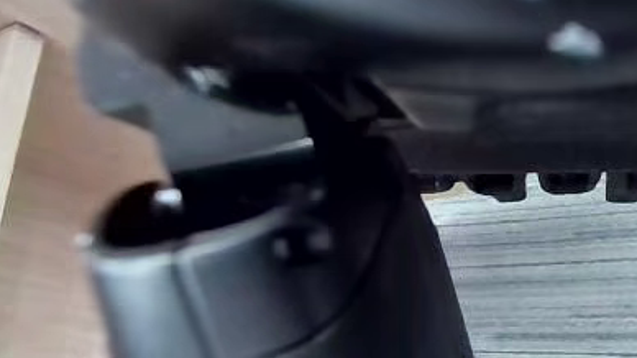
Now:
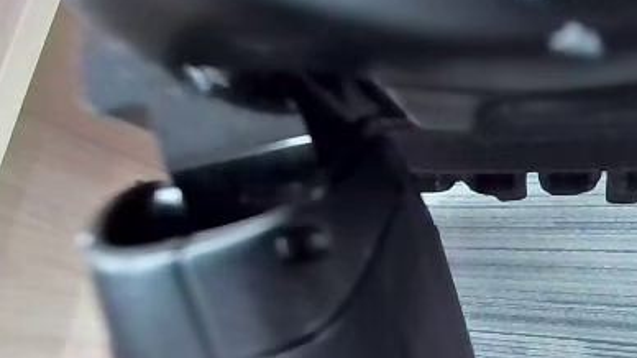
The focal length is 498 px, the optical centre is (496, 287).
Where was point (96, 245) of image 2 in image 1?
on the gripper
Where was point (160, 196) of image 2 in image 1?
on the gripper
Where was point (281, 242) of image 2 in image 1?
on the gripper
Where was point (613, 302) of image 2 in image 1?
out of view
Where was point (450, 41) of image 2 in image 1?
on the gripper
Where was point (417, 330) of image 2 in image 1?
on the gripper
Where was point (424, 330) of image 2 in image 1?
on the gripper
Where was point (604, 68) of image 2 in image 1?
on the gripper
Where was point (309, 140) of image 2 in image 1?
on the gripper
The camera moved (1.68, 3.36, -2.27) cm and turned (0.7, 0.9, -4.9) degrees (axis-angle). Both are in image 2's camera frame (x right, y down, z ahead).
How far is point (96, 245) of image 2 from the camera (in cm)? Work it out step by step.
In image 1: it moves with the camera, so can't triangulate
Depth by eye ≈ 4.7 cm
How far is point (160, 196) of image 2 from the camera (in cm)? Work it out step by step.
In image 1: it moves with the camera, so can't triangulate
Depth by eye ≈ 5.2 cm
